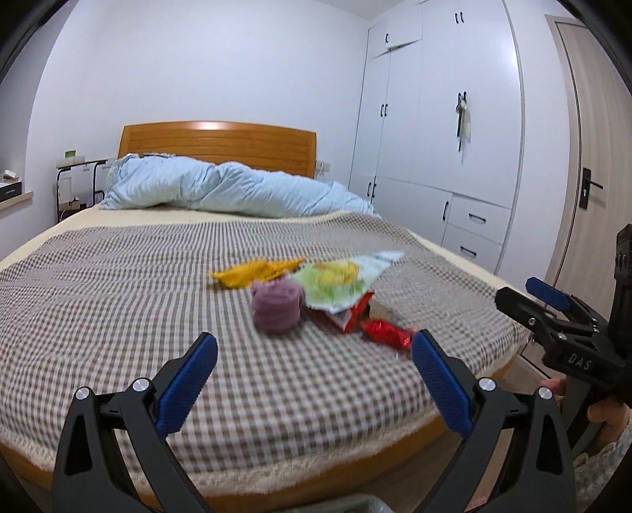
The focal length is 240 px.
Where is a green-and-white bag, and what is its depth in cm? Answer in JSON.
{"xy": [336, 284], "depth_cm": 36.0}
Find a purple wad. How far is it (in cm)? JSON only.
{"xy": [277, 306], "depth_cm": 29.3}
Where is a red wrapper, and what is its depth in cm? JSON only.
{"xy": [385, 334], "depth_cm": 32.2}
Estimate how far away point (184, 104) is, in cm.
153.4
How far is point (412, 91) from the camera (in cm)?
143.6
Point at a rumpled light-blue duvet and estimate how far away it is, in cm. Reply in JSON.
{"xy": [237, 191], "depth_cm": 96.5}
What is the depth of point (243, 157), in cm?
186.8
